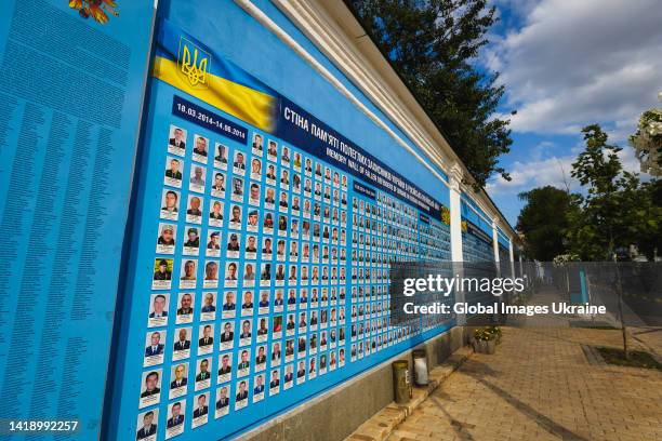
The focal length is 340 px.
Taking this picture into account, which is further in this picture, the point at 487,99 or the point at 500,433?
the point at 487,99

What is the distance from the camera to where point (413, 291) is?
673cm

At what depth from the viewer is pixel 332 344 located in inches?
162

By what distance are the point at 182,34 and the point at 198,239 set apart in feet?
4.93

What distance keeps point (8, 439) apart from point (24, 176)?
118cm

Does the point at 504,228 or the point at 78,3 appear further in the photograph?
the point at 504,228

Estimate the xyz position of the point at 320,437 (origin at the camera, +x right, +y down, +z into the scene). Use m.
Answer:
(-0.11, 2.28, 3.61)

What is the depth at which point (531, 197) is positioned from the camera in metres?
44.1

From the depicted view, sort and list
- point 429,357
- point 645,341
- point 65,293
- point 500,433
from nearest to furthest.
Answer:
point 65,293 → point 500,433 → point 429,357 → point 645,341

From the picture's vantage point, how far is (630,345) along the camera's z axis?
10.5 meters

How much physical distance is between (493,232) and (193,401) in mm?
19038

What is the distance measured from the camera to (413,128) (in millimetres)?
7539

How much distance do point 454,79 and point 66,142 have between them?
13033 mm

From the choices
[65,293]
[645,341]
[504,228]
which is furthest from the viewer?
[504,228]

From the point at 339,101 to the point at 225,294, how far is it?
10.6ft

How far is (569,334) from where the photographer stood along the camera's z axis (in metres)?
13.0

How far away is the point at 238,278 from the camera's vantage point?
9.34ft

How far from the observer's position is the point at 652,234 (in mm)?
9688

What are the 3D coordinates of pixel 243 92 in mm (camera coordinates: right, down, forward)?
(-771, -1135, 3041)

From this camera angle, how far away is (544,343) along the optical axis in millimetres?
11328

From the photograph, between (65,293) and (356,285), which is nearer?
(65,293)

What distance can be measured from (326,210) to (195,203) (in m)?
1.90

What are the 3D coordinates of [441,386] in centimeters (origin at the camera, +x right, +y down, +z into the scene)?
(212, 318, 657)
